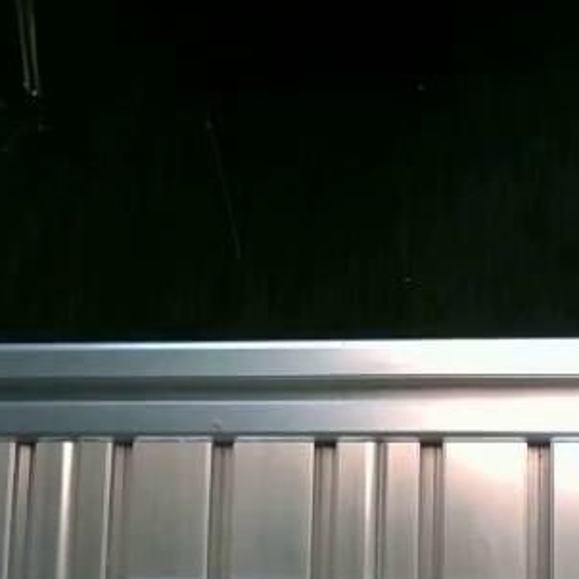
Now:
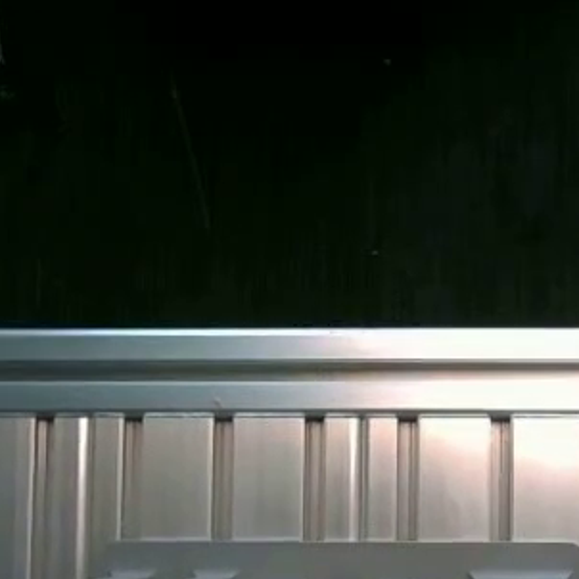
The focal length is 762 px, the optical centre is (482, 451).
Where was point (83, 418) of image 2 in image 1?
[68, 443]
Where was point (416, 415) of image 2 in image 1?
[442, 438]
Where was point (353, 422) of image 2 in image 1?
[370, 447]
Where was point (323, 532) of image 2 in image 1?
[333, 573]
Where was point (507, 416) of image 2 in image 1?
[546, 440]
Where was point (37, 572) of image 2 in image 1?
out of view
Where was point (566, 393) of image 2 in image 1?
out of view
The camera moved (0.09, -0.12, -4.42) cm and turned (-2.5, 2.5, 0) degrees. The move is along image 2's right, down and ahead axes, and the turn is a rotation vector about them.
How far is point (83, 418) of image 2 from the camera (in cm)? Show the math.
Same point in image 1: (68, 443)
Lens distortion: small
Corrected for the turn = (68, 443) rotated by (2.5, -2.5, 0) degrees = (23, 409)
Shift in x = 23 - 83 = -60 px
Pixels from centre = 23 - 482 = -459 px
Depth = (focal length · move right - pixels from centre · move ahead) / shift = (762 · 0.09 - (-459) · (-4.42)) / (-60) = (68.58 - 2028.78) / (-60) = -1960.2 / (-60) = 32.7 cm
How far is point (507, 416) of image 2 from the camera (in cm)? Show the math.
Same point in image 1: (546, 440)
Lens distortion: small
Corrected for the turn = (546, 440) rotated by (2.5, -2.5, 0) degrees = (513, 407)
Shift in y = 407 - 416 = -9 px, too small to triangulate
Depth ≈ 32.3 cm
